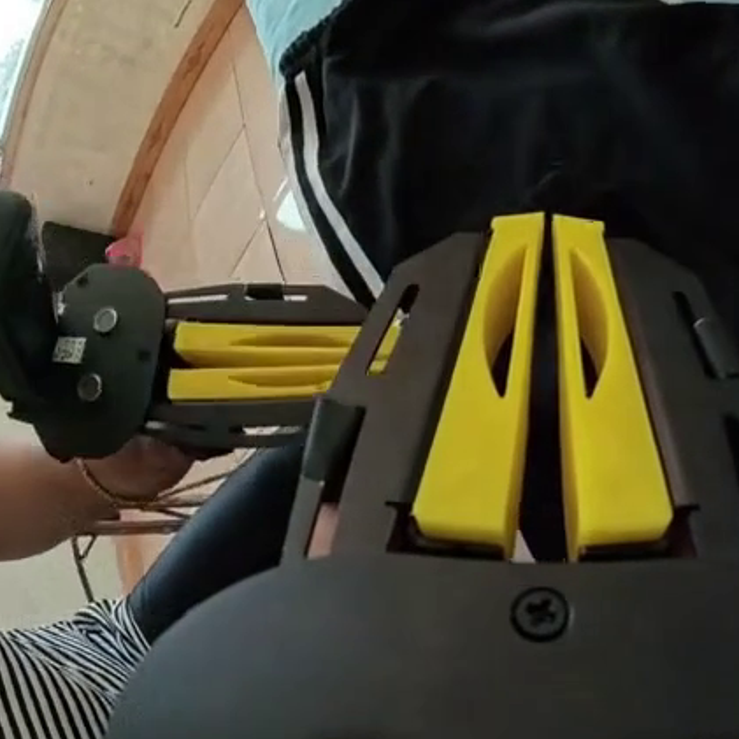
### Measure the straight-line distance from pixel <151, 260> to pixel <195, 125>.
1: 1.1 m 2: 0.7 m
1

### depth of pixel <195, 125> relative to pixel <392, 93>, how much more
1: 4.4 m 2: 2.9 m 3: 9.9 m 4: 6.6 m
2

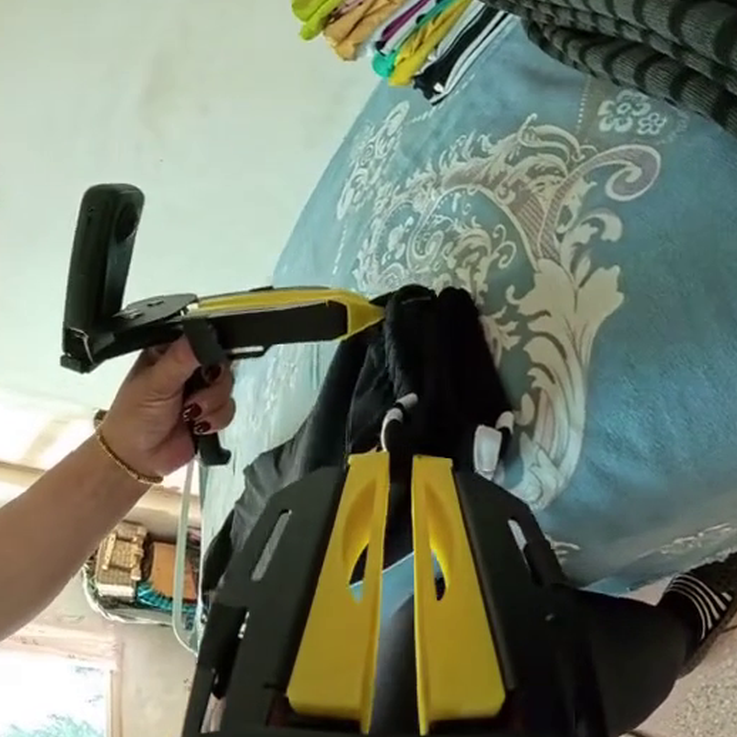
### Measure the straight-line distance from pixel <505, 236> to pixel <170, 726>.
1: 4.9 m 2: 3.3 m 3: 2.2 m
1

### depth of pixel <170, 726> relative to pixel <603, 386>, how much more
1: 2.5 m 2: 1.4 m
1

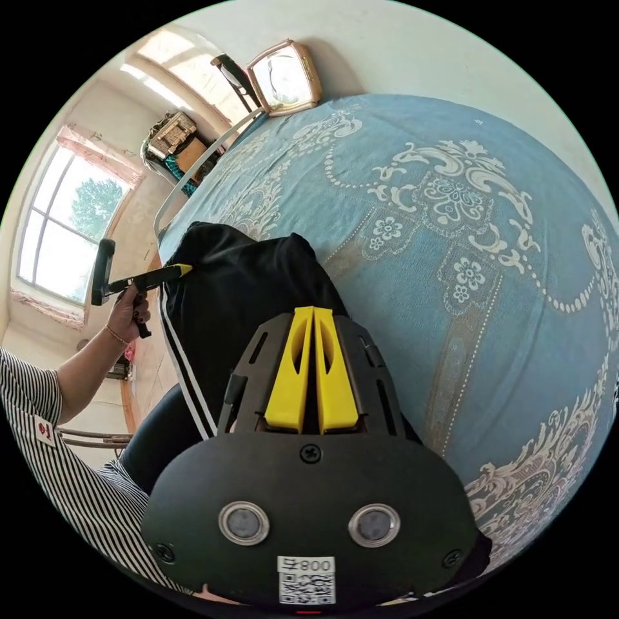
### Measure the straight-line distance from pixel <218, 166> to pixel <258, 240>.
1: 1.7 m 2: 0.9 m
2

